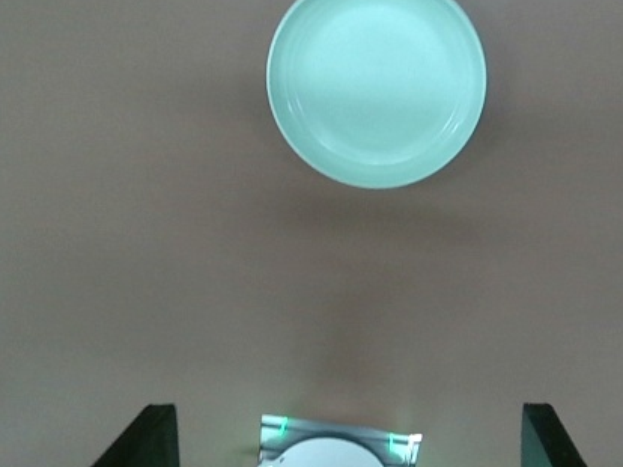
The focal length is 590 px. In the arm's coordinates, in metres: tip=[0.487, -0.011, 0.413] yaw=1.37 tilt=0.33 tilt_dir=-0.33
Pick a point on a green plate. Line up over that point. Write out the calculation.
Green plate: pixel (375, 64)
Where the gripper would land: (393, 82)
Gap right in the picture: about -0.017 m
Gap up in the picture: about 0.018 m
Picture right, in the arm's axes = (cos(yaw), sin(yaw)) = (cos(1.37), sin(1.37)) = (0.199, 0.980)
Picture up, in the arm's axes = (-sin(yaw), cos(yaw)) = (-0.980, 0.199)
Move = gap right * picture right + gap up * picture up = -0.017 * (0.199, 0.980) + 0.018 * (-0.980, 0.199) = (-0.021, -0.013) m
Goal = tip + move = (0.487, -0.011) + (-0.021, -0.013) = (0.466, -0.024) m
Length of the move = sqrt((-0.021)^2 + (-0.013)^2) = 0.025 m
Lined up before moving (within 0.02 m)? 0.025 >= 0.02, so no
